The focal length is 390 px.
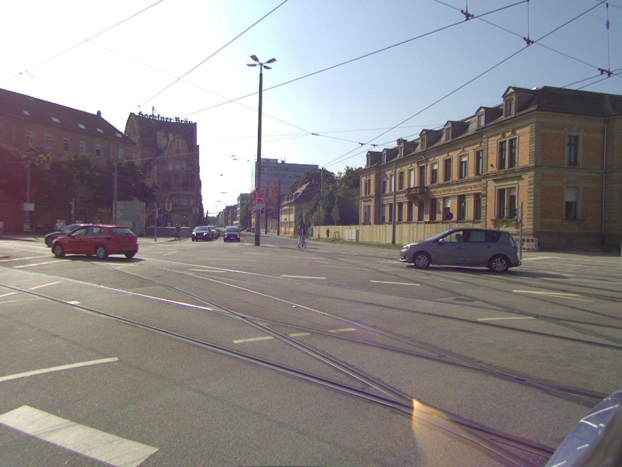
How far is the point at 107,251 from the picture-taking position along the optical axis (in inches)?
603

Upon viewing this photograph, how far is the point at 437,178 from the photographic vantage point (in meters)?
47.5

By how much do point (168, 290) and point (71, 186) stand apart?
5068 centimetres

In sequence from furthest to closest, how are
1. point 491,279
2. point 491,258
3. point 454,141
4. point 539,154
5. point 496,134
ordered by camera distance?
1. point 454,141
2. point 496,134
3. point 539,154
4. point 491,258
5. point 491,279

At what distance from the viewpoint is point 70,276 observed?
32.4 ft

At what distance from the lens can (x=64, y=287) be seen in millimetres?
8002

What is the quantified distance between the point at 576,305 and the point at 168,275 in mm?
9542

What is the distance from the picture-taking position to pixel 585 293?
980 centimetres

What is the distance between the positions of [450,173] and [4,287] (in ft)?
144

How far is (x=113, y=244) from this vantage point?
15.3 meters

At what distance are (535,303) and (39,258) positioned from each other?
1623 centimetres

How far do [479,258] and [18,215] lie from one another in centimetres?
5951

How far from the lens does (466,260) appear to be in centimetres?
1498

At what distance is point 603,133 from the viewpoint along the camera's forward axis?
33799 millimetres

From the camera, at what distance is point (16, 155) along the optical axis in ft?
141

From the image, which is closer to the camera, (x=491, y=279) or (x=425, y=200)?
(x=491, y=279)

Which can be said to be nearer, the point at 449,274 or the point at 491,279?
the point at 491,279

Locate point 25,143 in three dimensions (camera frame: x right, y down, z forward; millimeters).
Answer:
(-40410, -12263, 51708)

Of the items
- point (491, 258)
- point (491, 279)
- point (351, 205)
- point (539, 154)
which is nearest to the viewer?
point (491, 279)

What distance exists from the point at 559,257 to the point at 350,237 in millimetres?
23125

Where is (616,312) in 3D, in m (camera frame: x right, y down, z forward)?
(5.65, 1.41, 7.62)

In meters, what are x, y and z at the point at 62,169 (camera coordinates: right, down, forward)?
(-33.83, -8.32, 50.00)

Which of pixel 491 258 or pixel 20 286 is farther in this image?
pixel 491 258
